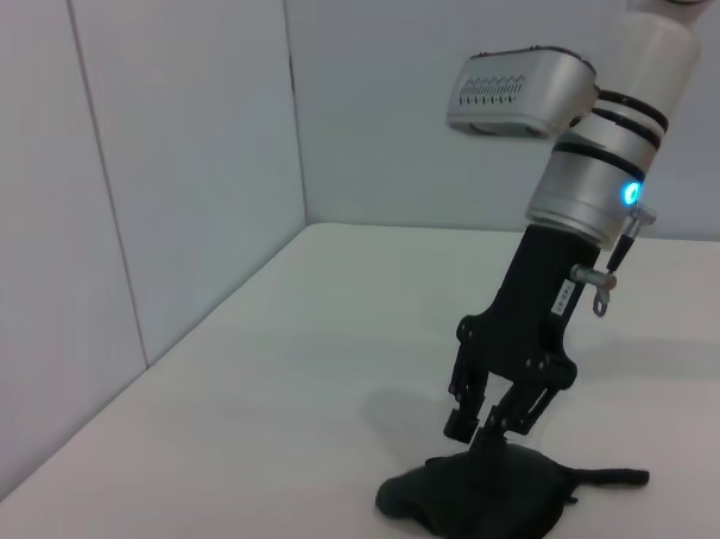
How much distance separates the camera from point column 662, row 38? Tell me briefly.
The depth is 0.436 metres.

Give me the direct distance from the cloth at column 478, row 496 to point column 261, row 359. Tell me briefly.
Roughly 0.281 metres.

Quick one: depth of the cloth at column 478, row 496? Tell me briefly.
0.460 metres, roughly.

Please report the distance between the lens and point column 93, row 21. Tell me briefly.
0.558 metres.

